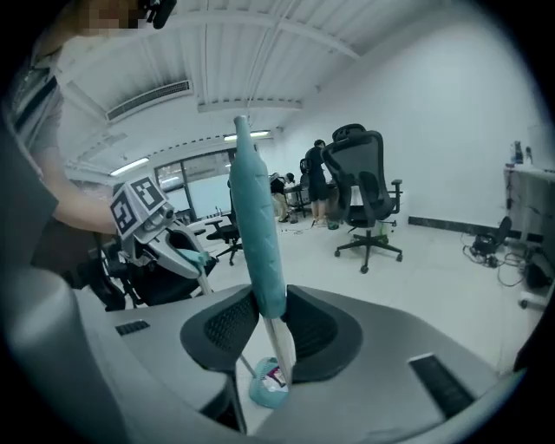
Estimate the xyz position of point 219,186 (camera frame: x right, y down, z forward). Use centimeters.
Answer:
(-175.8, -112.0, 403.3)

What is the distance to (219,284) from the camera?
4.271 ft

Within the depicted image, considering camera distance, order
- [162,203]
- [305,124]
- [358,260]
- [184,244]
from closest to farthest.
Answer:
1. [162,203]
2. [184,244]
3. [358,260]
4. [305,124]

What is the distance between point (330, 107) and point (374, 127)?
102.2cm

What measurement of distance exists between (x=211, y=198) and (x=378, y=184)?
4.254 meters

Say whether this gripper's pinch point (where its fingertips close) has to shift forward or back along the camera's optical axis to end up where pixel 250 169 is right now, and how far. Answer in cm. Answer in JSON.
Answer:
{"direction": "back", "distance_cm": 3.8}

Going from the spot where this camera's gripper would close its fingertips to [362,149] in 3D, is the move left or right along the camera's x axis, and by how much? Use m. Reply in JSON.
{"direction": "right", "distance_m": 0.654}

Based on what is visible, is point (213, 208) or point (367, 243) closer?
point (367, 243)

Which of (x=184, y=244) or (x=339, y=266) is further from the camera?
(x=339, y=266)

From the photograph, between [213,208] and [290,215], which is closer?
[290,215]

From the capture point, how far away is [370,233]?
1145 millimetres

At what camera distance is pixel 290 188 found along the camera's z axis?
3432mm

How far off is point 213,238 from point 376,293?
72.37 inches

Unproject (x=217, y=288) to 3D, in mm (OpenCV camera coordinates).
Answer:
(-593, 716, 1227)

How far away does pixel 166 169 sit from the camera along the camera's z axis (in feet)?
11.090

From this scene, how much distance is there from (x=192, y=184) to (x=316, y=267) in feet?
13.893

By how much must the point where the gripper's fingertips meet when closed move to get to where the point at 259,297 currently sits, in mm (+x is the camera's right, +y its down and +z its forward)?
(-3, 2, -22)

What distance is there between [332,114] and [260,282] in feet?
10.065

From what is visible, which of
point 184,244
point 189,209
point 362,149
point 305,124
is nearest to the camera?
point 184,244

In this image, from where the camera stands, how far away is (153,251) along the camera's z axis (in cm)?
16.8

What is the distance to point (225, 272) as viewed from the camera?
151.9cm

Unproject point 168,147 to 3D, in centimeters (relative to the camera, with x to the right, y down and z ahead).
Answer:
(-309.5, -213.8, 295.3)

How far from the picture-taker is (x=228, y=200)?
4175 millimetres

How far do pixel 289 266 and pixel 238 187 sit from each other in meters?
1.418

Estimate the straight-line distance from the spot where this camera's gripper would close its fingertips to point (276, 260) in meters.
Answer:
0.037

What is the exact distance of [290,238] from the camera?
216.1cm

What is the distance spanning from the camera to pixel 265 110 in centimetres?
266.6
